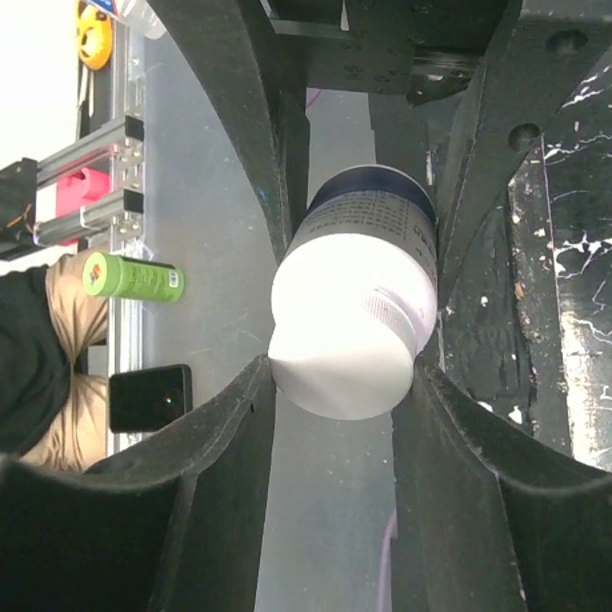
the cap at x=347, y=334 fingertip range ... 21 millimetres
